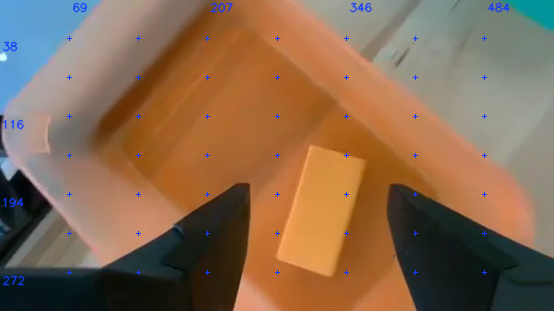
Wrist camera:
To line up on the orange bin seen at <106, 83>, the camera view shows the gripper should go up.
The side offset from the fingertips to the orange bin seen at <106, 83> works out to 0.110 m to the left.
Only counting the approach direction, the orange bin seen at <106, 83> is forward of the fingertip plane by 0.089 m.
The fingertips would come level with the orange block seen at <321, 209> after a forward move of 0.059 m.
